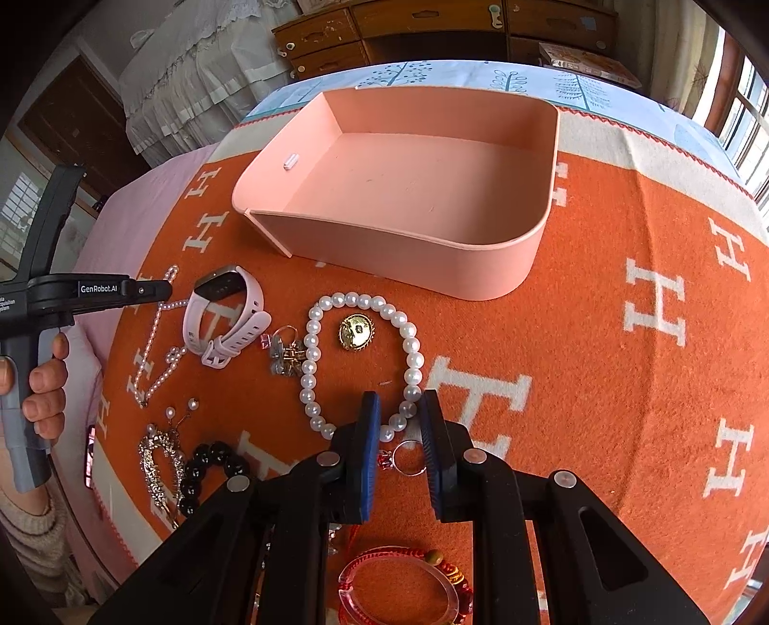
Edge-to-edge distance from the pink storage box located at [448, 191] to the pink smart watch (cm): 2.3
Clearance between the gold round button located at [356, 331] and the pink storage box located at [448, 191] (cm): 2.1
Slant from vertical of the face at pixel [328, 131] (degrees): 4
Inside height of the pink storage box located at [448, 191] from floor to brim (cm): 4.4
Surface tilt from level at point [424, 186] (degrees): 0
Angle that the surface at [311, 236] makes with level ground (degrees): 90
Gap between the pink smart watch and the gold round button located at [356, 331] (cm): 4.3
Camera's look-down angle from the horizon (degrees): 62
